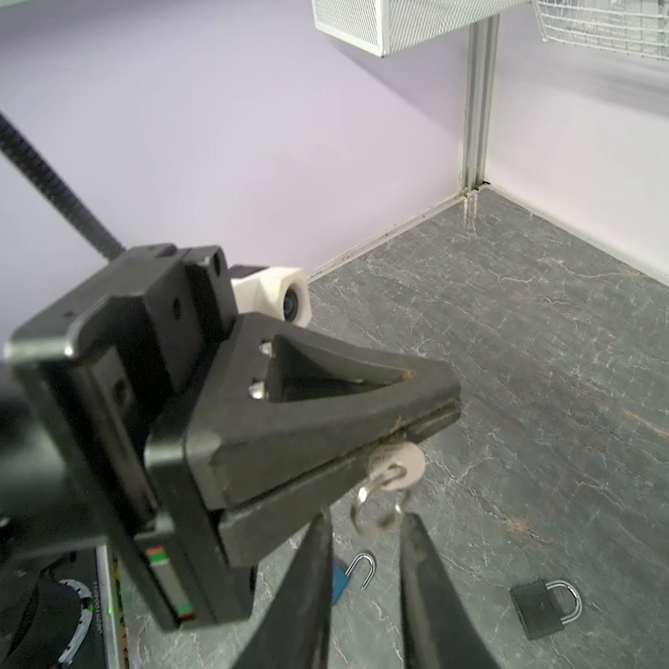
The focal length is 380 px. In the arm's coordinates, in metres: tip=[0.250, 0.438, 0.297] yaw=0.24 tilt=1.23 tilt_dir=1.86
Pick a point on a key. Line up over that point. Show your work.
Key: at (394, 461)
Where the gripper would land: (414, 651)
Offset right in the picture ≈ 0.010 m (measured in the arm's xy plane; from this camera angle, the point appears left of the landing spot)
Offset up in the picture ≈ 0.018 m
Picture right, in the arm's axes = (cos(yaw), sin(yaw)) = (cos(0.24), sin(0.24)) = (0.971, 0.238)
Picture up, in the arm's axes = (-sin(yaw), cos(yaw)) = (-0.238, 0.971)
Move = offset right × picture right + offset up × picture up = 0.010 × (0.971, 0.238) + 0.018 × (-0.238, 0.971) = (0.005, 0.020) m
Target = tip + move = (0.250, 0.438) + (0.005, 0.020) = (0.255, 0.458) m
Length of the move = √(0.005² + 0.020²) = 0.021 m
Lined up before the move (within 0.02 m)? 0.021 ≥ 0.02, so no
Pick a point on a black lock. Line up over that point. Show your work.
Black lock: at (542, 607)
Where the gripper would land: (414, 651)
Offset right in the picture ≈ 0.103 m
Offset up in the picture ≈ 0.021 m
Picture right, in the arm's axes = (cos(yaw), sin(yaw)) = (cos(0.24), sin(0.24)) = (0.971, 0.238)
Picture up, in the arm's axes = (-sin(yaw), cos(yaw)) = (-0.238, 0.971)
Move = offset right × picture right + offset up × picture up = 0.103 × (0.971, 0.238) + 0.021 × (-0.238, 0.971) = (0.095, 0.045) m
Target = tip + move = (0.250, 0.438) + (0.095, 0.045) = (0.345, 0.483) m
Length of the move = √(0.095² + 0.045²) = 0.105 m
Lined up before the move (within 0.02 m)? 0.105 ≥ 0.02, so no
